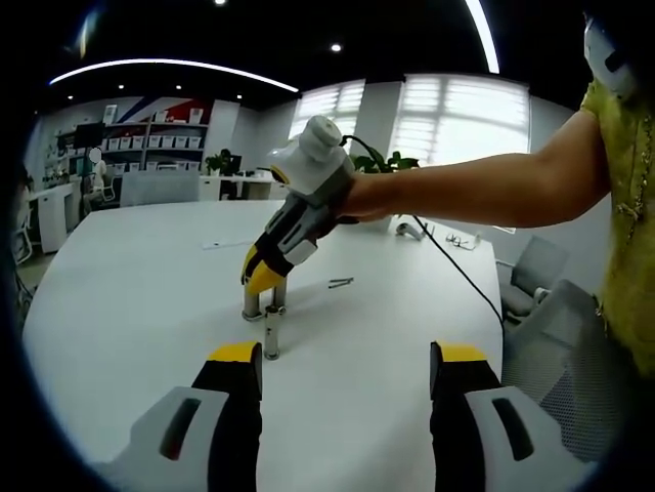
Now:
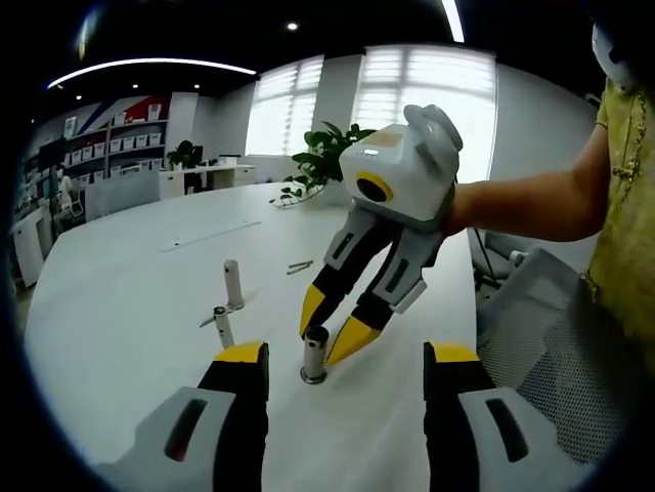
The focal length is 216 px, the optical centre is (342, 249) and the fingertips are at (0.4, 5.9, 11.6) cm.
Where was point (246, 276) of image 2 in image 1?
[291, 284]
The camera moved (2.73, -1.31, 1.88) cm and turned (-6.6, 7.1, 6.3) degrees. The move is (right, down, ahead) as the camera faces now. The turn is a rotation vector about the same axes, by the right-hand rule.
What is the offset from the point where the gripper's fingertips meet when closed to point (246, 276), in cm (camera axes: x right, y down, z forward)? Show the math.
Match in image 1: (291, 284)
Lens distortion: too large to triangulate
Depth by eye ≈ 32.9 cm
Right of the camera ≈ -15.8 cm
Down from the camera ≈ 4.3 cm
Offset = (right, down, depth) - fingertips = (-15.8, 4.3, 32.9) - (0.4, 5.9, 11.6) = (-16.2, -1.6, 21.3) cm
Would the fingertips close on that exact spot? no
